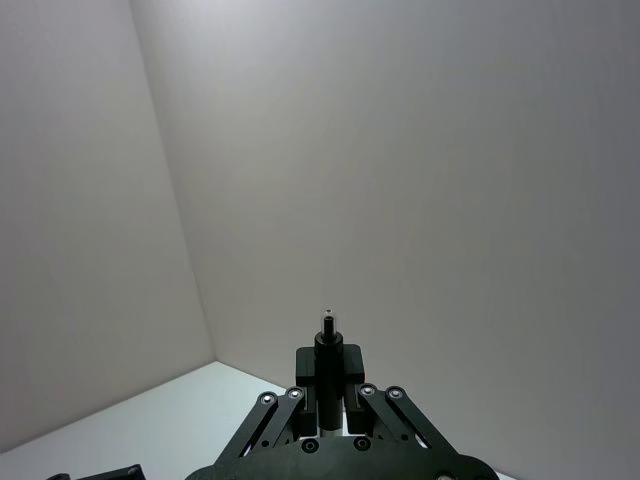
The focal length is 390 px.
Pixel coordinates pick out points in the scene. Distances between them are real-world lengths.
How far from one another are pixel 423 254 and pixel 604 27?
0.824ft

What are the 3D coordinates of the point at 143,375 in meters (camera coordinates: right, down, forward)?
(-0.359, 0.273, 0.784)

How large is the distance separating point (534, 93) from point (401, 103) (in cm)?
13.2

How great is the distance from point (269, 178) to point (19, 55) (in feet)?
1.471

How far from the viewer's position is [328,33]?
0.463m

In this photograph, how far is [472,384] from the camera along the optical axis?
1.414 feet

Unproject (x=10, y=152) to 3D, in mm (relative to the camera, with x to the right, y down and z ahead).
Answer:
(-494, -139, 617)

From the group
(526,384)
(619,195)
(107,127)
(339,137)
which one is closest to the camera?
(619,195)

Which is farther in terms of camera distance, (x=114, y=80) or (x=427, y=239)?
(x=114, y=80)

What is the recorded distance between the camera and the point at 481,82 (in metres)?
0.355

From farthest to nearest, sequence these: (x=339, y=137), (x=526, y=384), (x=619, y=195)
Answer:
(x=339, y=137) > (x=526, y=384) > (x=619, y=195)

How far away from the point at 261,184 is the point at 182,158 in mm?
244

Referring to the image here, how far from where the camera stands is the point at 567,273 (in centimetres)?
33.6

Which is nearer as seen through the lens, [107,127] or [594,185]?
[594,185]

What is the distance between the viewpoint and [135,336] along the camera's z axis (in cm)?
77.4

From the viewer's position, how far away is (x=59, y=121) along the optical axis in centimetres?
66.5

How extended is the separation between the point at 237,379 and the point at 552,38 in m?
0.691

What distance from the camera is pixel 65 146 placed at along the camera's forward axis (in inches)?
26.53

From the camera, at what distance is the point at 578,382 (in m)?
0.340

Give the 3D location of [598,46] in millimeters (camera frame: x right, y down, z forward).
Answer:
(206, -144, 290)

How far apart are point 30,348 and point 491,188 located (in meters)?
0.738

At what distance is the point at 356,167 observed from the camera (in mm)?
483

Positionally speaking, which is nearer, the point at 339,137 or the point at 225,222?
the point at 339,137
